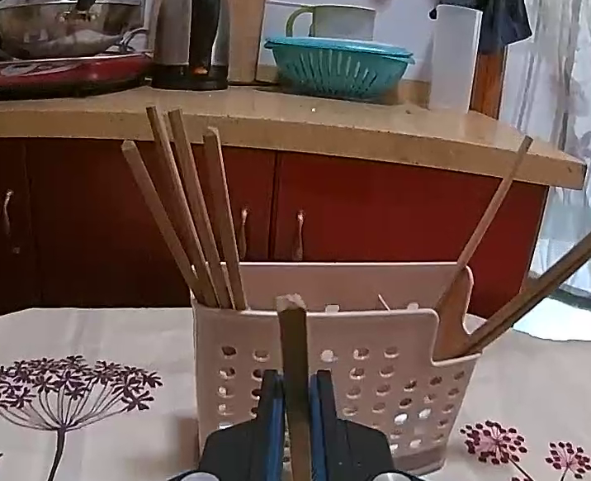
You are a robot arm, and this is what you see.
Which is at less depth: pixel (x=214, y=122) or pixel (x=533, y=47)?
pixel (x=214, y=122)
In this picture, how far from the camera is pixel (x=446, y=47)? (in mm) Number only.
886
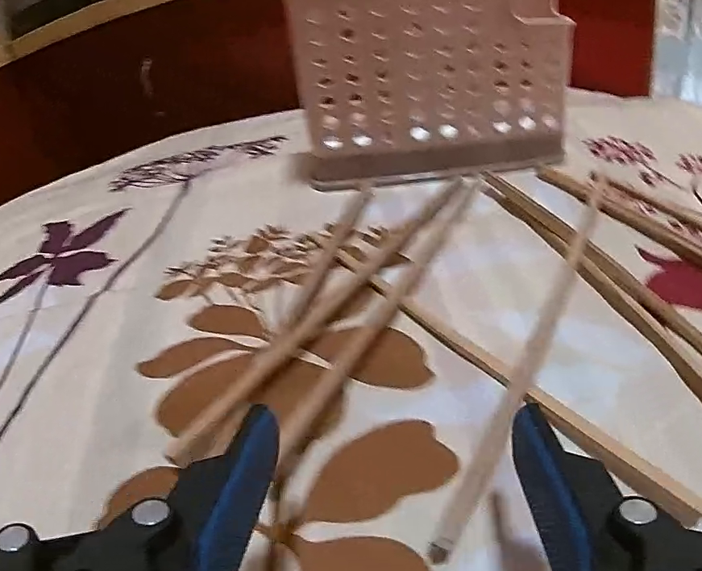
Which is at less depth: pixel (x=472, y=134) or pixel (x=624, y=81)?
pixel (x=472, y=134)
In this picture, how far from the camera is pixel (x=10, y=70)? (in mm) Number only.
720
